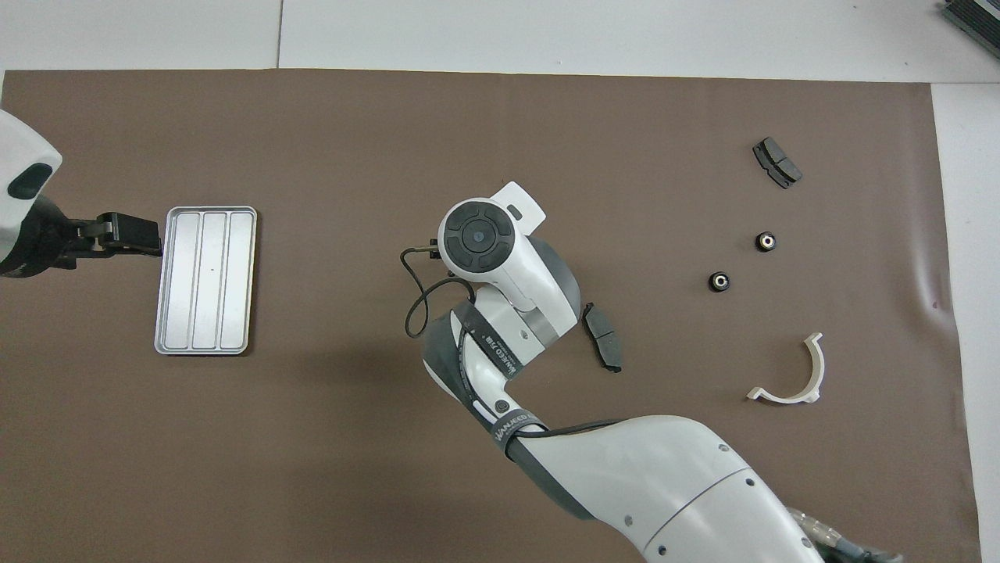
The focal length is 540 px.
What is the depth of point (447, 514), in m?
0.826
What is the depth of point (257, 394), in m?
0.846
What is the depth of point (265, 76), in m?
0.926
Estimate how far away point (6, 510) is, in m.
0.817
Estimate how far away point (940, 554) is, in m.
0.825
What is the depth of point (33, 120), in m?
0.925
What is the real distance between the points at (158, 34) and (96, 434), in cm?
68.1
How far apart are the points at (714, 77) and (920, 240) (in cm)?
43.7
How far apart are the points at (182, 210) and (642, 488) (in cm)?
84.3
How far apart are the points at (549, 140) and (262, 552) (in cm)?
79.8
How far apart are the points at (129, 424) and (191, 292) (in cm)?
22.2
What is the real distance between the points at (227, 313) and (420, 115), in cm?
45.6
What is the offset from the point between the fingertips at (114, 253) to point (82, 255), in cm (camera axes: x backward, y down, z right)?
8.3, 0.6, 3.0
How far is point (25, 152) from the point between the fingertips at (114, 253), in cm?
21.0
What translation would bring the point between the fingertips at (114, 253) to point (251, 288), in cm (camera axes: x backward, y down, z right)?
-28.3, 4.2, 1.7
